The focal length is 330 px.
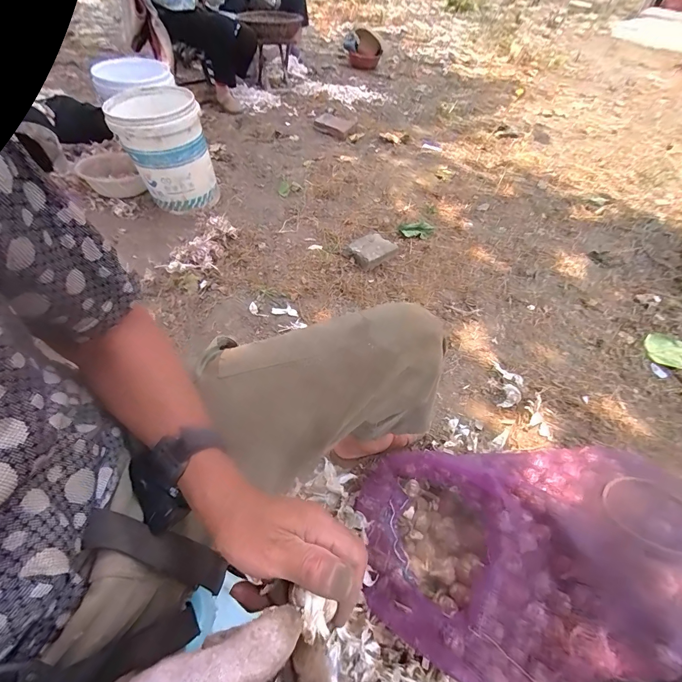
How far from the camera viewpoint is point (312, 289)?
115.9 cm

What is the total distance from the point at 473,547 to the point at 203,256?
1187 mm

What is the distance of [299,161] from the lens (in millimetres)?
1698

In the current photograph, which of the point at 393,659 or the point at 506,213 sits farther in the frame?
the point at 506,213

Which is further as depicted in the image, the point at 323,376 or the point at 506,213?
the point at 506,213

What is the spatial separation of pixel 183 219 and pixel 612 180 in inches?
83.46

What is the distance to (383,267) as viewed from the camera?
1238 mm

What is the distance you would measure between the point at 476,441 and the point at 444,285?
0.58 m

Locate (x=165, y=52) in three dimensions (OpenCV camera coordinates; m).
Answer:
(-0.985, -1.616, 1.872)

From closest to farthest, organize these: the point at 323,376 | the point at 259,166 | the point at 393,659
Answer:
the point at 323,376 < the point at 393,659 < the point at 259,166

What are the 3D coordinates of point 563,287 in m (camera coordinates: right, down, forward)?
(0.833, -0.200, 1.252)

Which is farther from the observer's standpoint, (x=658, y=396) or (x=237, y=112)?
(x=237, y=112)

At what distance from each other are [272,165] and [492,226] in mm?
1092

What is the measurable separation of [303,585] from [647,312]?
4.817 ft

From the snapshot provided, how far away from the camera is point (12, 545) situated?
203 millimetres

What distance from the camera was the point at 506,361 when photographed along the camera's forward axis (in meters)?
1.01

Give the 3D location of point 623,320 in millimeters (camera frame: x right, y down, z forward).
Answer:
(952, -69, 1125)

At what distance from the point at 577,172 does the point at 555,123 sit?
0.70m

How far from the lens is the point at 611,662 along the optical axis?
509mm

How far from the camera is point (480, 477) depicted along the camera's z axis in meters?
0.67

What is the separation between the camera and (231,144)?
1.75 m

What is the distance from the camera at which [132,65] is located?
1.40m

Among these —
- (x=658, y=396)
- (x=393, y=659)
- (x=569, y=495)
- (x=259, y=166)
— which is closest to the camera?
(x=393, y=659)
